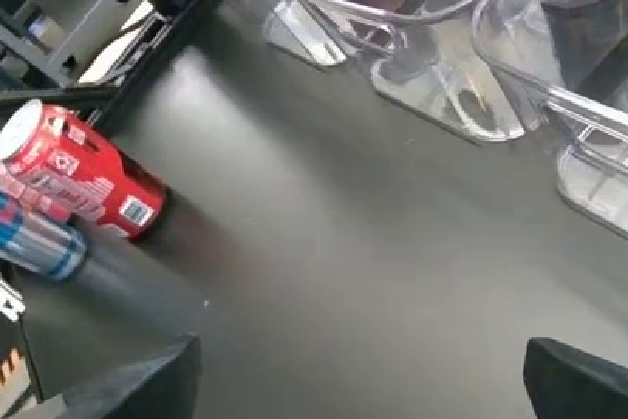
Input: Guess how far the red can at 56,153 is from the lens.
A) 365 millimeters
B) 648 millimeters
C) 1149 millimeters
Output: A) 365 millimeters
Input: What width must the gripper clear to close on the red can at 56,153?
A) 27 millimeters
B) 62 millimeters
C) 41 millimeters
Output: B) 62 millimeters
